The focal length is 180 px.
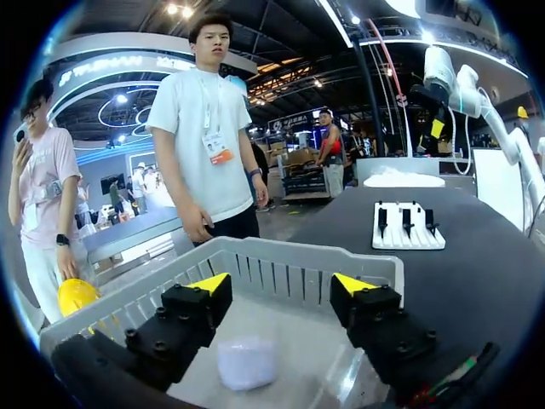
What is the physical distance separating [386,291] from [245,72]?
14.802 feet

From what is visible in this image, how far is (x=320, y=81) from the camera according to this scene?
15.225 ft

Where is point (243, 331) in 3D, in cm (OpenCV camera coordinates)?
(-4.2, 13.8, 16.5)

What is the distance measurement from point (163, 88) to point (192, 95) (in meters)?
0.116

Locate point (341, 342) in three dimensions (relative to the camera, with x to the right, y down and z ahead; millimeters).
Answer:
(60, 133, 133)

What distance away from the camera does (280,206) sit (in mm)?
3543

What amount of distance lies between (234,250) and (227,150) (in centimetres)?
45.0

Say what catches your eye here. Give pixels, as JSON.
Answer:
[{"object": "pale earbud case", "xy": [248, 362]}]

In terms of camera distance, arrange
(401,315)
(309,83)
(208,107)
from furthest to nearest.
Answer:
1. (309,83)
2. (208,107)
3. (401,315)

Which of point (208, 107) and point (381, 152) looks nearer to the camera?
point (208, 107)

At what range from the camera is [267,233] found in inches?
88.61

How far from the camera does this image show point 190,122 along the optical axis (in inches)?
18.52

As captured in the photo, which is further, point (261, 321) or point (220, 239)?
point (220, 239)

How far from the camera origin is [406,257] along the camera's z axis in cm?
23.6

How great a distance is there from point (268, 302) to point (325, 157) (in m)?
2.018

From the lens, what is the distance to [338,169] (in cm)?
201.3

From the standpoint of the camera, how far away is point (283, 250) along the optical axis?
0.192 m

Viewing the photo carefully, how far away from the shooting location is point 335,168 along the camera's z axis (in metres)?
2.012
